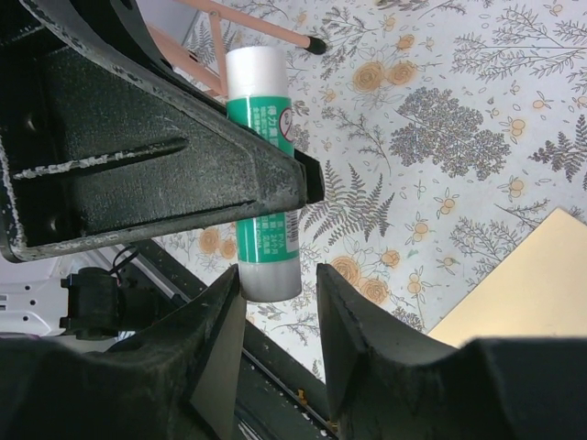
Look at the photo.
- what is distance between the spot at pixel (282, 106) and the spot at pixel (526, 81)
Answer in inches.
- roughly 14.6 in
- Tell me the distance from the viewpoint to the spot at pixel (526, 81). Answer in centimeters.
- roughly 38.7 cm
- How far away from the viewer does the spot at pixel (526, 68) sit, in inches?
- roughly 15.3 in
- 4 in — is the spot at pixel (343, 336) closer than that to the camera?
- yes
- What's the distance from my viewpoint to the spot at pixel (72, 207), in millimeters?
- roughly 119 mm
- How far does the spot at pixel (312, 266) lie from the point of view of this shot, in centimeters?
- roughly 47.0 cm
